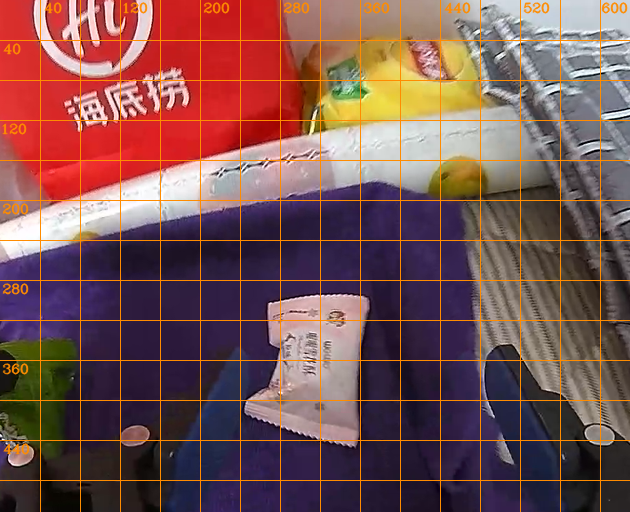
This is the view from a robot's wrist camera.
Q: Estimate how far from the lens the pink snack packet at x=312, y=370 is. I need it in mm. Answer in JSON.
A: {"estimate_mm": 199}
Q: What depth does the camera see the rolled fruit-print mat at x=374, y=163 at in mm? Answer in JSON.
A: {"estimate_mm": 245}
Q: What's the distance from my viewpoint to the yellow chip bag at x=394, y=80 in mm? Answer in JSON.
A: {"estimate_mm": 288}
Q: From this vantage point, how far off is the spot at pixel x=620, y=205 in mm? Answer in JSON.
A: {"estimate_mm": 172}
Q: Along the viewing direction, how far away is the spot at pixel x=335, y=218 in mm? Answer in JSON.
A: {"estimate_mm": 240}
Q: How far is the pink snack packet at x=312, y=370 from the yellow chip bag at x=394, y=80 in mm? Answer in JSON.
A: {"estimate_mm": 212}
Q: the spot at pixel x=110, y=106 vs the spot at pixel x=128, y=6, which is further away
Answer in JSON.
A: {"estimate": "spot at pixel x=110, y=106"}
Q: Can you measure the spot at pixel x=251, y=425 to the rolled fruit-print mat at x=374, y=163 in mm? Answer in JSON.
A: {"estimate_mm": 161}
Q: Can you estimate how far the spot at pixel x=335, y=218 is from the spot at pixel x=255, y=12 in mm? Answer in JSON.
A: {"estimate_mm": 128}
